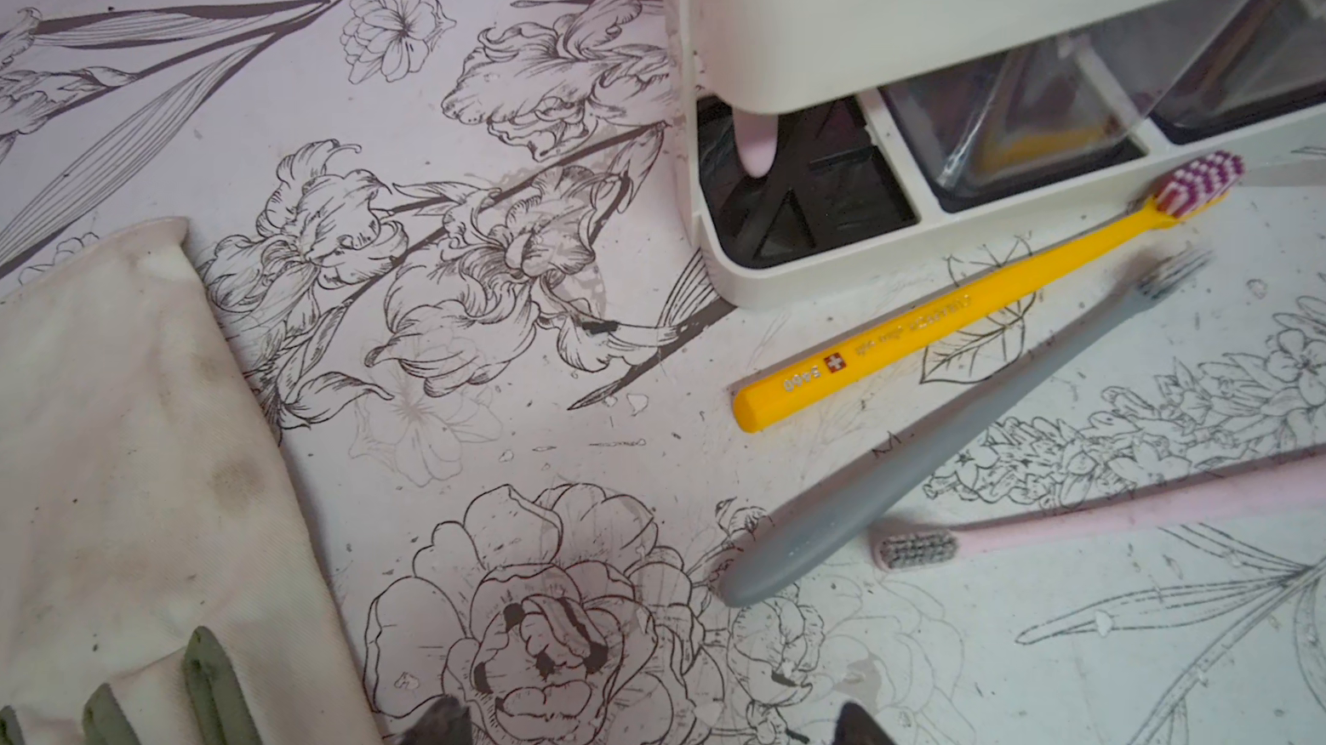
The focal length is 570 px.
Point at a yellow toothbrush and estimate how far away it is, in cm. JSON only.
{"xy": [1213, 173], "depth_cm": 18.5}
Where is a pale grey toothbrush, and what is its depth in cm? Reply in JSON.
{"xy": [832, 520], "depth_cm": 16.9}
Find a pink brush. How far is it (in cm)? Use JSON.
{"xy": [1298, 488], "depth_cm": 16.6}
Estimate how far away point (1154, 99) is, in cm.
18.8
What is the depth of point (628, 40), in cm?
25.4
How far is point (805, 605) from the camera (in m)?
0.171
